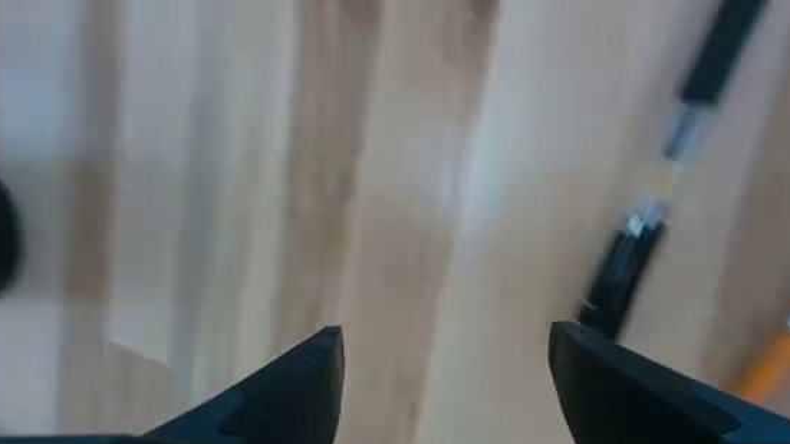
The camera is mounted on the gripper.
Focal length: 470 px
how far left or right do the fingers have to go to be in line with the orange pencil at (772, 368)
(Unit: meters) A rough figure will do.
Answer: right 0.11 m
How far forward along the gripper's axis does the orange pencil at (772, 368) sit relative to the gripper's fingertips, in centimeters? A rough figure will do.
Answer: 3 cm
